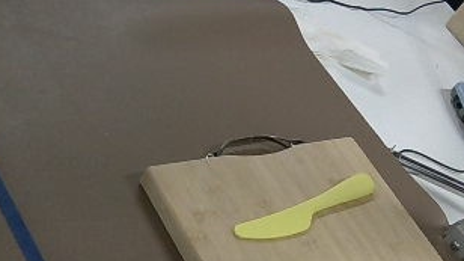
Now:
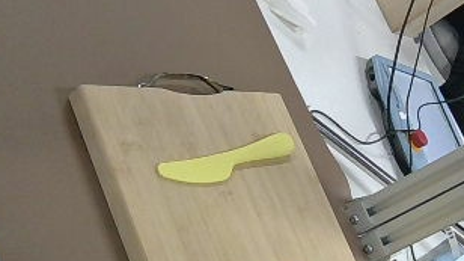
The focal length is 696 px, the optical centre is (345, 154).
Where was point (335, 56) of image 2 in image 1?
[417, 94]
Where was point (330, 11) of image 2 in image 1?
[403, 52]
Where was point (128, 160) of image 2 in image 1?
[203, 228]
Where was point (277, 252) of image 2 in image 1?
out of view
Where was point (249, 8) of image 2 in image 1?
[308, 64]
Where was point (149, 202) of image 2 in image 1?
out of view
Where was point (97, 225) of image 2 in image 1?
out of view
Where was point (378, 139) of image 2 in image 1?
out of view
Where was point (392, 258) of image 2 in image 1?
out of view
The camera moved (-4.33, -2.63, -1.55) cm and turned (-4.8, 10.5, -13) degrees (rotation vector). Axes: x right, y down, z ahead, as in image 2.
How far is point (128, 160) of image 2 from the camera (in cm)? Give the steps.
In image 1: (203, 228)
Lens distortion: small
Corrected for the turn = (203, 228) rotated by (4.8, -10.5, 13) degrees = (58, 122)
Shift in x = 58 - 128 = -70 px
Pixels from centre = 58 - 345 = -287 px
Depth = (focal length * move right - pixels from centre * move ahead) / shift = (696 * (-4.33) - (-287) * (-1.55)) / (-70) = (-3013.68 - 444.85) / (-70) = -3458.53 / (-70) = 49.4 cm
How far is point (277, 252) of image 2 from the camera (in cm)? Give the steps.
In image 1: out of view, so can't triangulate
Estimated depth ≈ 57.2 cm
